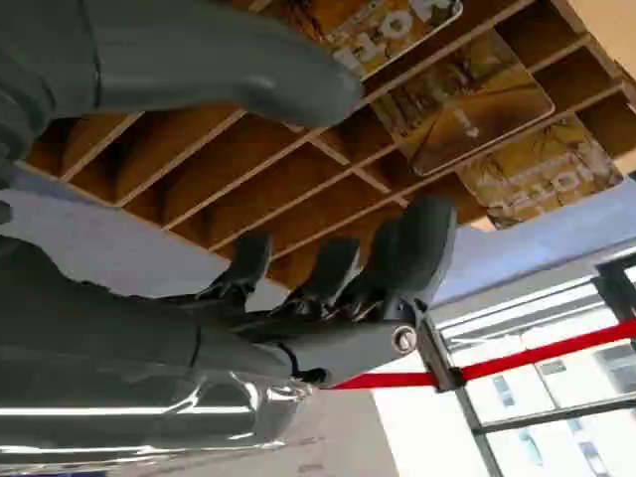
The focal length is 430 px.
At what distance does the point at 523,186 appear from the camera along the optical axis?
0.211 metres

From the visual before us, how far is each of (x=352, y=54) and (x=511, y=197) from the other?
111 millimetres

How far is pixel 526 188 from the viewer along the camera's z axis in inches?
8.27

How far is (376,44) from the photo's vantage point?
15.5 centimetres

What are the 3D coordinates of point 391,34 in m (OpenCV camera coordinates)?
(0.026, -0.073, 0.153)

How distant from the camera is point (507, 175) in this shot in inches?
8.40

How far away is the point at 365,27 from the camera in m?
0.157

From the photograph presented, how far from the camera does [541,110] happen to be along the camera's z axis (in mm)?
170

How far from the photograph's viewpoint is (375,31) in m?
0.155

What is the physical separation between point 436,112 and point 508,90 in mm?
30

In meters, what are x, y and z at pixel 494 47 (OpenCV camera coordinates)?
(0.076, -0.082, 0.180)

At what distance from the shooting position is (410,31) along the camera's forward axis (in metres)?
0.150

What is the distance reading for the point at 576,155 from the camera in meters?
0.205

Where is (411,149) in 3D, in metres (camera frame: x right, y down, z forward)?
(0.042, -0.040, 0.191)
